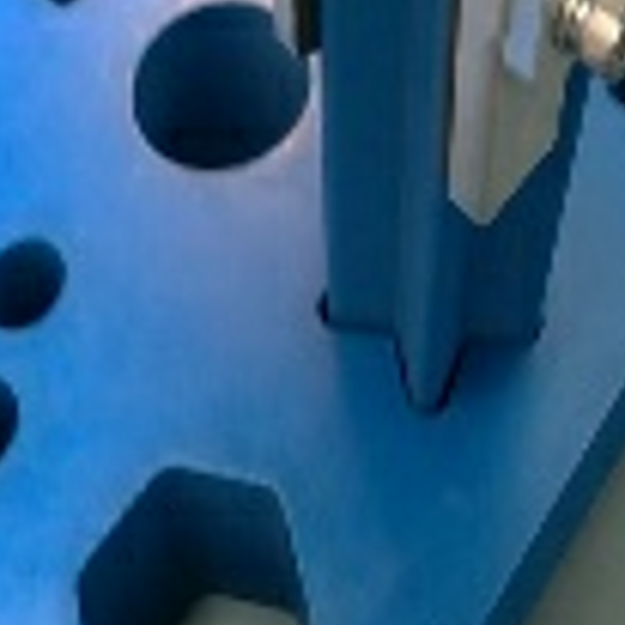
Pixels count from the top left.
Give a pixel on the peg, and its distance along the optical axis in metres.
(409,166), 0.158 m
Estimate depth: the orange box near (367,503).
not visible
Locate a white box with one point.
not in view
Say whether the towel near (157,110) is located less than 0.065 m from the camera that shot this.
no towel visible
